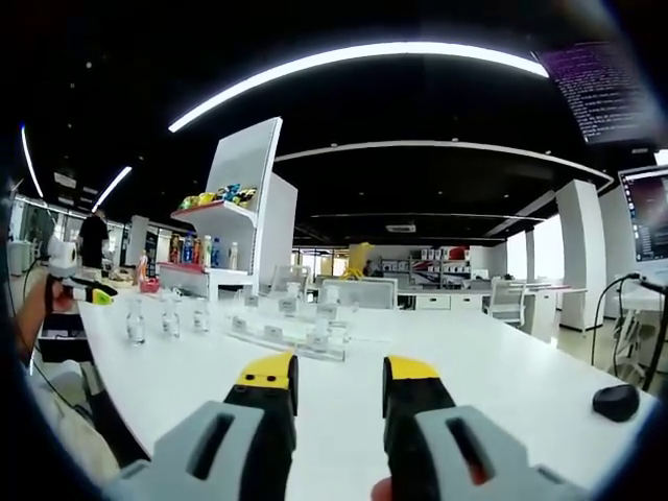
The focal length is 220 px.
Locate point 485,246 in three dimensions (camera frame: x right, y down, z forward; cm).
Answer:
(405.1, -11.9, 531.5)

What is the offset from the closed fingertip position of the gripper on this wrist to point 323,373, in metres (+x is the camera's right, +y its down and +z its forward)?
(-0.047, 0.169, 0.233)

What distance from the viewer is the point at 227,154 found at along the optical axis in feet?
5.155

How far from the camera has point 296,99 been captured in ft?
7.233

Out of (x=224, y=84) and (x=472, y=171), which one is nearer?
(x=224, y=84)

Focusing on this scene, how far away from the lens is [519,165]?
2572mm

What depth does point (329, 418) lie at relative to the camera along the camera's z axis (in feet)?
0.717

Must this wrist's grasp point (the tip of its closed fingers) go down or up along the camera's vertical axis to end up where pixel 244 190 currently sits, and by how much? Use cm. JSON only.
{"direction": "up", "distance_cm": 45.3}

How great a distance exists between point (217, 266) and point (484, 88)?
10.102 feet

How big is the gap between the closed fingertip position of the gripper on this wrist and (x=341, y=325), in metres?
0.370

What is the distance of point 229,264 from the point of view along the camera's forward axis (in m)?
1.248

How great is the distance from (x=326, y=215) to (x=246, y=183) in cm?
417.7

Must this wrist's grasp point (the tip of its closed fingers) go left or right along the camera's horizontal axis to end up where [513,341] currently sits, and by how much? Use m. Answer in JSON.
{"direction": "right", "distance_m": 0.479}

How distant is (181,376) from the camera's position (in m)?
0.238

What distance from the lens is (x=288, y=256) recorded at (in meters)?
3.902

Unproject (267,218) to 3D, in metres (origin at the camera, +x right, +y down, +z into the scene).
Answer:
(-1.198, -0.518, 3.366)

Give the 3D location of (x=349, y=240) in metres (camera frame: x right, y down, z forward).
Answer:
(0.171, -0.278, 5.851)

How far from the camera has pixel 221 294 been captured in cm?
123.0

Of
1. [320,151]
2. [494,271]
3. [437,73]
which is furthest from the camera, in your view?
[494,271]

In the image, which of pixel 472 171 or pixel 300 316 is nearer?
pixel 300 316

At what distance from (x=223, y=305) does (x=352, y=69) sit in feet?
7.895

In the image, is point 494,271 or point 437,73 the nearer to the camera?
point 437,73

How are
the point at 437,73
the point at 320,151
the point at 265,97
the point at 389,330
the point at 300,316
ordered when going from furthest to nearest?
1. the point at 320,151
2. the point at 265,97
3. the point at 437,73
4. the point at 389,330
5. the point at 300,316

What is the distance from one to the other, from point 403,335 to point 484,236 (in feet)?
19.405

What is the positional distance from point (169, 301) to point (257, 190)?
1.108 meters

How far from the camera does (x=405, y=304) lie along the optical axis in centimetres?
263.2

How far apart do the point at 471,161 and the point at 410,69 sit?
6.260ft
